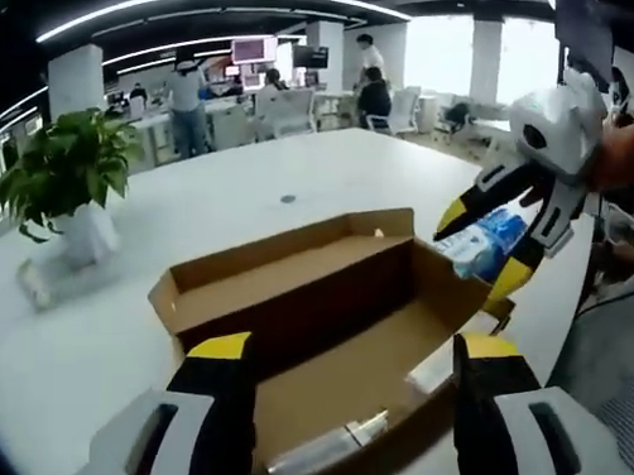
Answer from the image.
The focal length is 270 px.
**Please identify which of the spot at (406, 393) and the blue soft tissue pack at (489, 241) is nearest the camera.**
Pretty sure it's the spot at (406, 393).

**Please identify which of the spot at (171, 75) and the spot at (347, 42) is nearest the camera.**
Pretty sure it's the spot at (171, 75).

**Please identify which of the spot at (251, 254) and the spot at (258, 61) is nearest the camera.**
Pretty sure it's the spot at (251, 254).

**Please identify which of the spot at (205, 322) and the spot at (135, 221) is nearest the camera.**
Pretty sure it's the spot at (205, 322).

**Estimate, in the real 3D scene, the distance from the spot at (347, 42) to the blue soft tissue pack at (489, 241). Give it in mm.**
Around 7339 mm, point to point.

